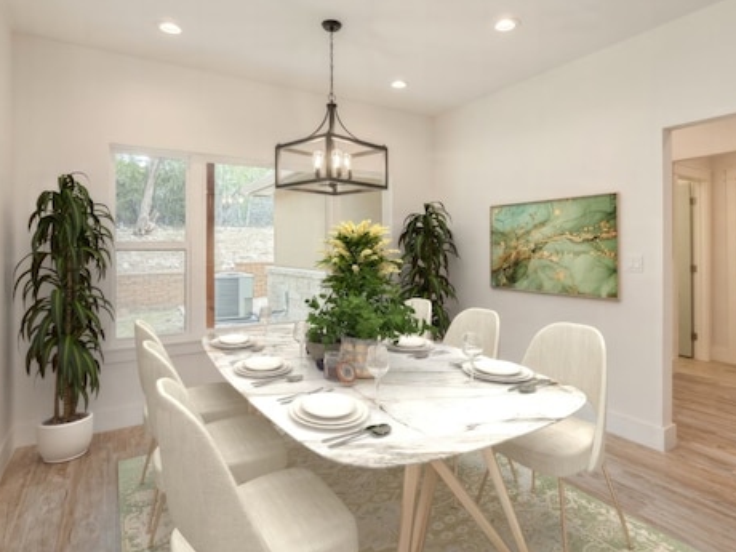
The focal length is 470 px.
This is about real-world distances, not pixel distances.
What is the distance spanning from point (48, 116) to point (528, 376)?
350 centimetres

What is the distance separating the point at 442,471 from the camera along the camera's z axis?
1.55m

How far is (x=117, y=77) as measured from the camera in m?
3.49

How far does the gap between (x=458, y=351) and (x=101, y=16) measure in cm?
296

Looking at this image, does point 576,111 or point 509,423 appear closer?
point 509,423

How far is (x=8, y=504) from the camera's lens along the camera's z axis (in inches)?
103

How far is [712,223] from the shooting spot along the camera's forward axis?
16.4 ft

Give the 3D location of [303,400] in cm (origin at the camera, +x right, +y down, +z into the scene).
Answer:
(-21, 42, 165)

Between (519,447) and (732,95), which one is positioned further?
(732,95)

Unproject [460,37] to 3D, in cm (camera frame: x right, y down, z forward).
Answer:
(63, -162, 305)

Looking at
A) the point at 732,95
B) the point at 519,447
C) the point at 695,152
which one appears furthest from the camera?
the point at 695,152

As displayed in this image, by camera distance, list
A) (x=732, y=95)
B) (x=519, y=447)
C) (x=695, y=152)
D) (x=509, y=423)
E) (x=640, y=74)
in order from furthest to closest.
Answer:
(x=695, y=152) > (x=640, y=74) > (x=732, y=95) > (x=519, y=447) > (x=509, y=423)

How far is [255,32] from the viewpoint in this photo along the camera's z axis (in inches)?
120

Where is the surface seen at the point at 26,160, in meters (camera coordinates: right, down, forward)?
(-2.27, -0.78, 3.26)

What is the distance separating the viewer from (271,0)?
265 cm

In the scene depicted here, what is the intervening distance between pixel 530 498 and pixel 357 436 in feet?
4.93

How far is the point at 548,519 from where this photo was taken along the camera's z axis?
7.49 ft

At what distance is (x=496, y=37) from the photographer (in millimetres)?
3038

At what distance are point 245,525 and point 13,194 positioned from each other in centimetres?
310

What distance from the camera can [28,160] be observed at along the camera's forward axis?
3.26m

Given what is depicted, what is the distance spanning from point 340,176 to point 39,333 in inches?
79.7

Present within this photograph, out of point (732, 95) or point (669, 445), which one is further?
point (669, 445)

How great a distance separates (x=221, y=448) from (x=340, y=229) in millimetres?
1055
